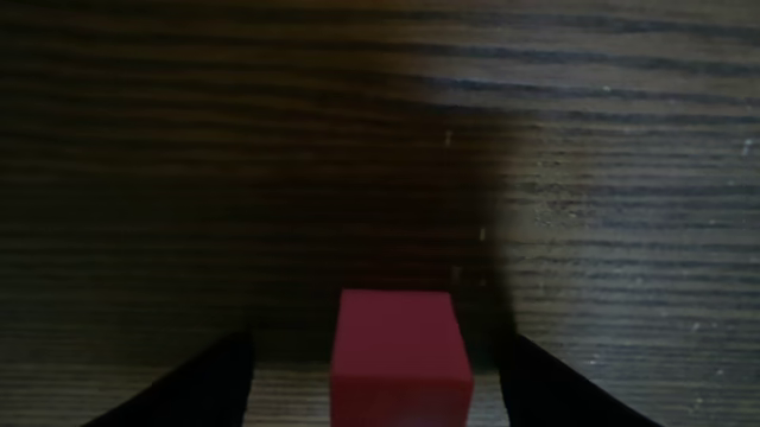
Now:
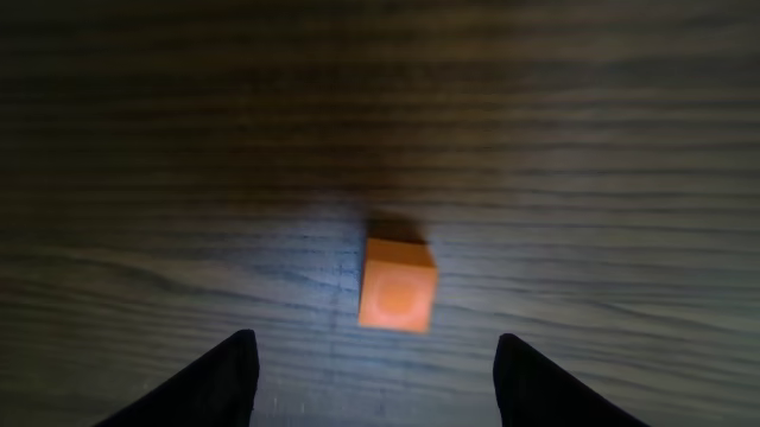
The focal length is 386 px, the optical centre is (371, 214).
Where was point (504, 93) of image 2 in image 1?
out of view
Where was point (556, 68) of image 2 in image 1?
out of view
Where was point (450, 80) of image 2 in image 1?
out of view
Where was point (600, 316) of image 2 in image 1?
out of view
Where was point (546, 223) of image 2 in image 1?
out of view
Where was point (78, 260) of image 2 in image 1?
out of view
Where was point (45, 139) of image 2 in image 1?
out of view
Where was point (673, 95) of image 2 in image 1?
out of view
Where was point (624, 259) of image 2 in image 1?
out of view
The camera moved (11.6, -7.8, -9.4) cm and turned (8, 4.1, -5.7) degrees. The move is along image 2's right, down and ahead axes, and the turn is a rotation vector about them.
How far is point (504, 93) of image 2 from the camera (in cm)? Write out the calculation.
Same point in image 1: out of view, so can't triangulate
Estimated depth: about 14.4 cm
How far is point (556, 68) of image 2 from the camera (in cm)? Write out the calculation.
Same point in image 1: out of view, so can't triangulate
Estimated depth: about 14.5 cm
